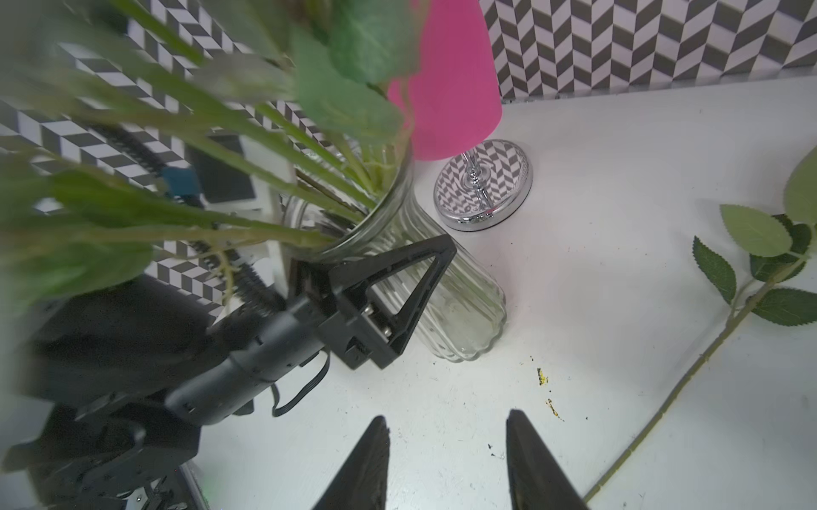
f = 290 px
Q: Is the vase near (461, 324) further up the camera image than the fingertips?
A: Yes.
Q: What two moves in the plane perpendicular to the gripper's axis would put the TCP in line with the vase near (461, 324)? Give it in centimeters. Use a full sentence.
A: To center the vase near (461, 324) on the tool axis, the gripper moves 3.7 centimeters right and 8.0 centimeters down.
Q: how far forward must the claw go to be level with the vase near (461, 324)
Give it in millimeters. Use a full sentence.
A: The vase near (461, 324) lies ahead of the gripper tips, along the gripper axis, by 149 millimeters.
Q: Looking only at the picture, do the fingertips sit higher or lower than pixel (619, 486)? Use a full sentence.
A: The fingertips are higher in the picture.
